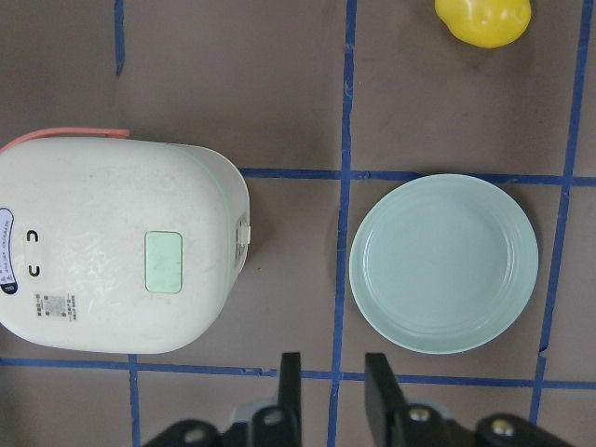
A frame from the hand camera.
Question: I'd like the distance from the camera to the spot at column 182, row 371.
Answer: around 52.1 cm

Question: Guess how far the spot at column 68, row 345 is from the lens.
Answer: around 32.4 cm

Question: does the spot at column 388, row 393 sit closer to the lens than the spot at column 279, row 57 does
Answer: yes

Question: How far is the spot at column 13, row 79 from me, looking through this camera?
Answer: around 46.7 cm

Question: Distance from the spot at column 101, row 281 to the spot at column 182, row 371?
Answer: around 25.7 cm

